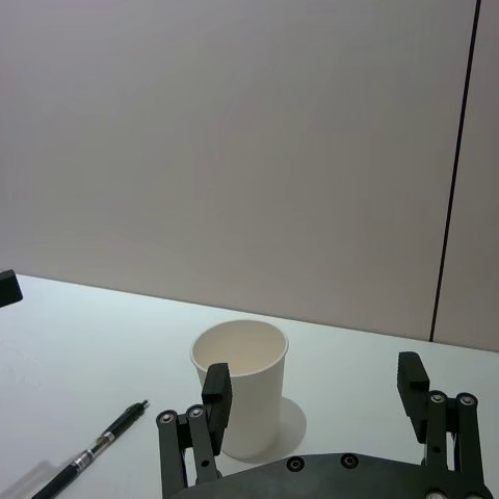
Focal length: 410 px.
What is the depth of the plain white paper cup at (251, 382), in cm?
42.0
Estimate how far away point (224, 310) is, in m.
0.645
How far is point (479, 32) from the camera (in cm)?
40.0
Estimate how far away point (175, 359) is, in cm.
53.9
